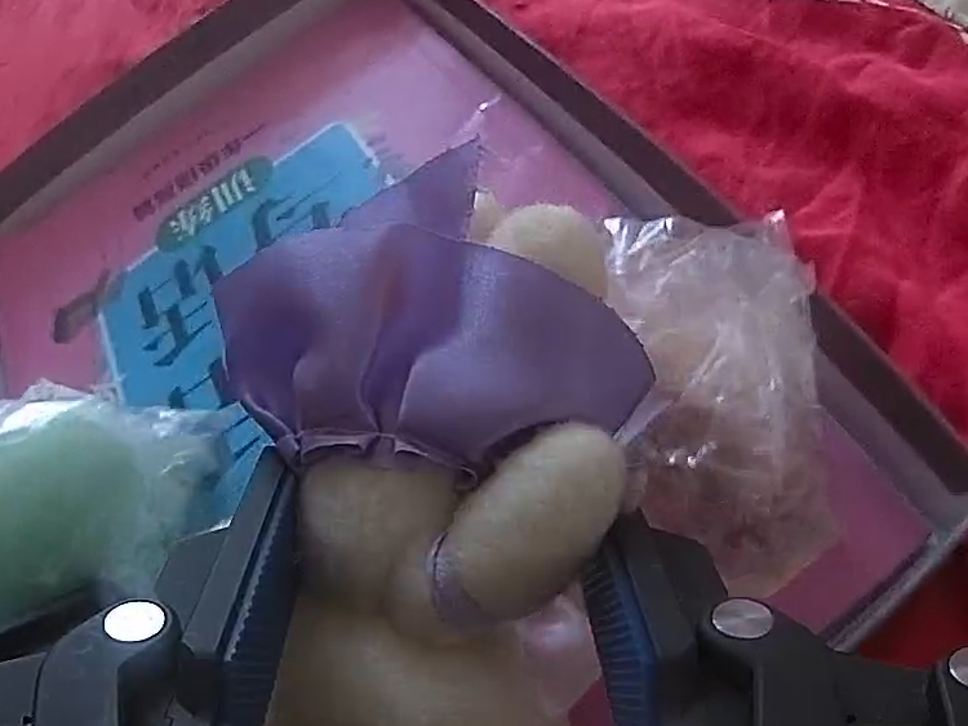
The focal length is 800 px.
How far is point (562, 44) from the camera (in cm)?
26.1
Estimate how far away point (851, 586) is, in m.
0.142
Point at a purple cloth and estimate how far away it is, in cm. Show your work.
Location: (383, 337)
Edges: (267, 431), (559, 277)
Apparent span = sqrt((559 - 267)^2 + (431 - 277)^2) = 330 px
Actual span: about 4.7 cm
Depth = focal length * actual span / apparent span = 800 * 4.7 / 330 = 11.4 cm
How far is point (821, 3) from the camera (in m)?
0.226
